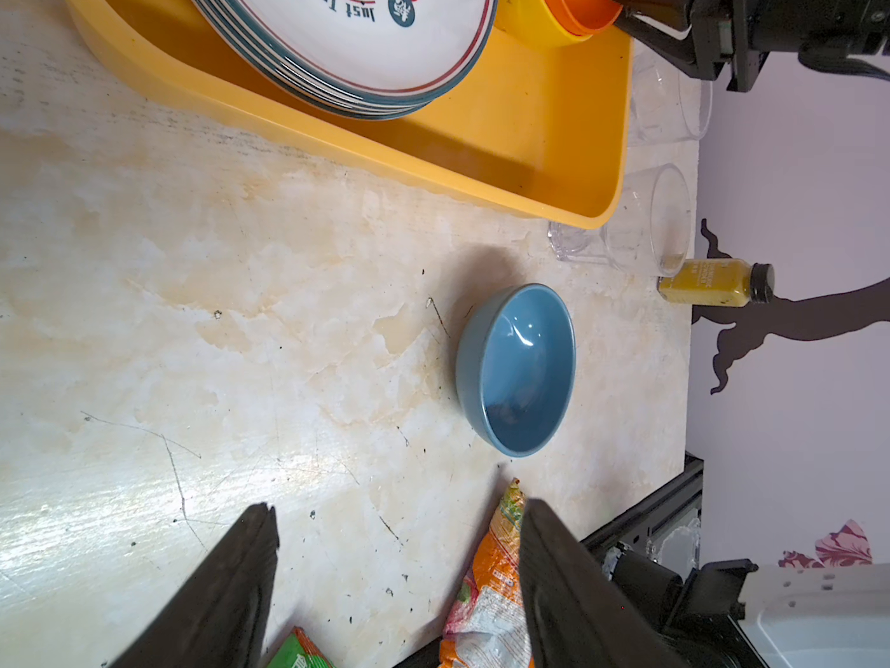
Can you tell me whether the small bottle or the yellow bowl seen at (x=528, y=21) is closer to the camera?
The yellow bowl.

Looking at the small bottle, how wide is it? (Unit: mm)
52 millimeters.

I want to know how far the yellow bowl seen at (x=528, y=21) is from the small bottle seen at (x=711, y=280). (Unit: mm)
398 millimeters.

